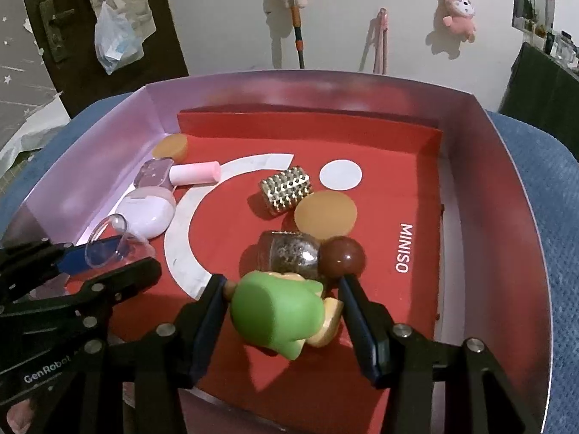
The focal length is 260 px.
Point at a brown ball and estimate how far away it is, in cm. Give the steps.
Pixel: (342, 255)
Endpoints: (318, 259), (364, 254)
Apparent size = √((364 - 318)² + (259 - 254)²) = 46 px
True size ≈ 2.4 cm
Distance from the camera = focal length · true size / apparent size = 260 · 2.4 / 46 = 13.6 cm
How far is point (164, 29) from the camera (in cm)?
101.3
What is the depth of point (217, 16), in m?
1.029
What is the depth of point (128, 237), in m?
0.149
